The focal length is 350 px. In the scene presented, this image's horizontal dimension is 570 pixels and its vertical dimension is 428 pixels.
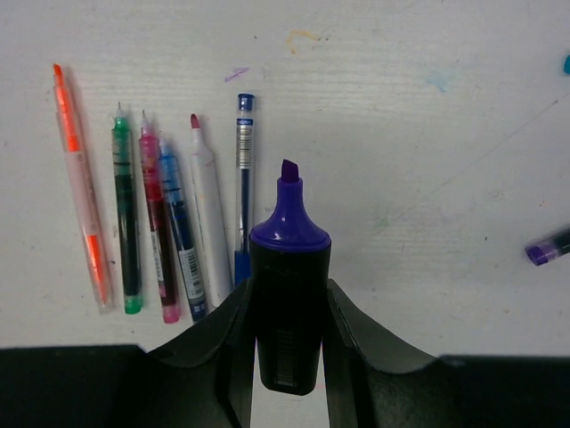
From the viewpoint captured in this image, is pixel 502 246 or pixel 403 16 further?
pixel 502 246

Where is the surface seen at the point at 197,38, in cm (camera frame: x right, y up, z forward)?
(-4.8, 9.1, 17.5)

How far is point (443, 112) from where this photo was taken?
172mm

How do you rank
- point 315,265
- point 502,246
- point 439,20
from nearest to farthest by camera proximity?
point 315,265 < point 439,20 < point 502,246

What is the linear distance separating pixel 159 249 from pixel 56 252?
0.074 m

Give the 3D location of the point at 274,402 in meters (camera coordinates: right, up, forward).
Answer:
(-0.011, -0.119, 0.226)

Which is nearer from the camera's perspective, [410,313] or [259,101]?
[259,101]

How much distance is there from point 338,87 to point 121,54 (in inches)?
4.51

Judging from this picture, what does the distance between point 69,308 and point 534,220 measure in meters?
0.280

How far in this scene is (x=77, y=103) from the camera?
19.0 cm

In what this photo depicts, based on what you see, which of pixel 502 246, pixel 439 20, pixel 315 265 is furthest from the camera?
pixel 502 246

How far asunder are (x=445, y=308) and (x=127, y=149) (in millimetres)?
198

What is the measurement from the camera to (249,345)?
9.7cm

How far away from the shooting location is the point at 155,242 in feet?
0.646

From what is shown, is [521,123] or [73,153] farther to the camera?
[73,153]

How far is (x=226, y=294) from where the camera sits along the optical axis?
0.201 metres

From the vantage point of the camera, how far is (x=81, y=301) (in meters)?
0.223

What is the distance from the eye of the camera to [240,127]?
0.583 feet

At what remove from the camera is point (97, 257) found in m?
0.206

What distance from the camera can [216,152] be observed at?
0.618 feet

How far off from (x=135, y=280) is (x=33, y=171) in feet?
0.287

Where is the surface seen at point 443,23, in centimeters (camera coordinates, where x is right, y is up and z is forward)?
(7.1, 9.2, 16.2)

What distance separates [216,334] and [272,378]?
0.061m
